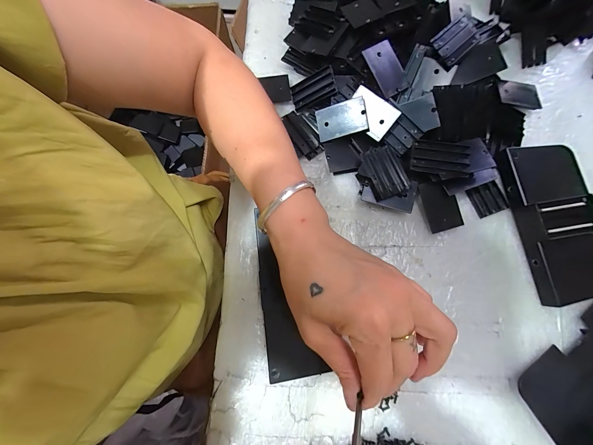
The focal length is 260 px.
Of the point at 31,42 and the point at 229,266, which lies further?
the point at 229,266

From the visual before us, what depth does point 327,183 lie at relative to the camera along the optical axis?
0.300 m

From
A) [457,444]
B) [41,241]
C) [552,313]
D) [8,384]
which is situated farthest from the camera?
[552,313]

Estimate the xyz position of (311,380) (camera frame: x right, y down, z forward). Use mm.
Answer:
(15, 156, 253)

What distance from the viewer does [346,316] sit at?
14.0cm

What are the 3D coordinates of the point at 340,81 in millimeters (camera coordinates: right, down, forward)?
(52, -164, 299)

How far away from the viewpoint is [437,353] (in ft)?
0.522

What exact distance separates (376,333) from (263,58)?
1.143ft

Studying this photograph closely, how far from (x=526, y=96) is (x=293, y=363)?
1.326 ft

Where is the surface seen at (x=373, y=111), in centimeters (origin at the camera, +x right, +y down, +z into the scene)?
(8.3, -11.9, 27.5)

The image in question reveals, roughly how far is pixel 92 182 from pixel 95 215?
0.025 meters

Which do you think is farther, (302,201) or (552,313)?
(552,313)

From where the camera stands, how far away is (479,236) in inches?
11.03

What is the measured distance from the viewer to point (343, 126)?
0.289 m

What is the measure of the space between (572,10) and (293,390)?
1.814ft

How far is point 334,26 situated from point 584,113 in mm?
323

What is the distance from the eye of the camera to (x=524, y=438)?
9.34 inches

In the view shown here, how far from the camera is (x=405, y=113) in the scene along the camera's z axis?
10.65 inches

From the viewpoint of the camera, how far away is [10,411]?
122 mm

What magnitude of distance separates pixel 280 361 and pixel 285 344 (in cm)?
1.6

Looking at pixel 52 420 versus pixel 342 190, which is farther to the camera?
pixel 342 190

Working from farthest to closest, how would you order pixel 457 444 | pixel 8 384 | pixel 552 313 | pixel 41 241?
1. pixel 552 313
2. pixel 457 444
3. pixel 41 241
4. pixel 8 384

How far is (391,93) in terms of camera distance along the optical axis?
273 mm
